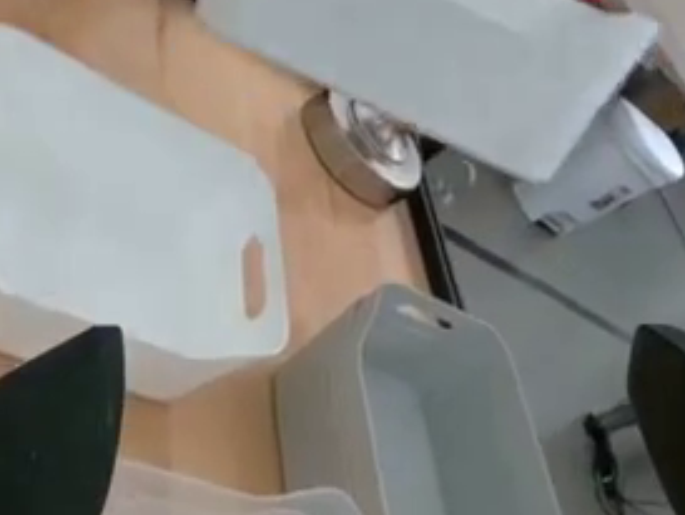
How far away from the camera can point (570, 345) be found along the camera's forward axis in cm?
310.2

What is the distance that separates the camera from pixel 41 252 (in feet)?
1.428

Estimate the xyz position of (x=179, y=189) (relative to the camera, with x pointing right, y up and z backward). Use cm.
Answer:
(-10.0, 4.2, -48.9)

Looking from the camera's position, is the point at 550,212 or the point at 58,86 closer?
the point at 58,86

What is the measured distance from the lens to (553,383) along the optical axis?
283.1 centimetres

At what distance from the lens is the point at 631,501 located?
2748 millimetres

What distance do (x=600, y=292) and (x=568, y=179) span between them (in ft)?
1.863

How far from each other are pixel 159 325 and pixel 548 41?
268 millimetres

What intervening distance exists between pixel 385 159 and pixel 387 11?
0.401 meters

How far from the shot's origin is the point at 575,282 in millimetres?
3492

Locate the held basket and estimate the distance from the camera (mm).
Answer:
(422, 1), 332 mm

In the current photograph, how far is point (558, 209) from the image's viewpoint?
3.473m

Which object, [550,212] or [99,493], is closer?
[99,493]

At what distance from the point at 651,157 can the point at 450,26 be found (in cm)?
307.7

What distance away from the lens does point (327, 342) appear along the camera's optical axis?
50.1 cm

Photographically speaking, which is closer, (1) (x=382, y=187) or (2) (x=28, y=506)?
(2) (x=28, y=506)

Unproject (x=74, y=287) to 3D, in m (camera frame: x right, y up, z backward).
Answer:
(-0.148, -0.016, -0.440)

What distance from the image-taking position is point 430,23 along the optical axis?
33.6cm
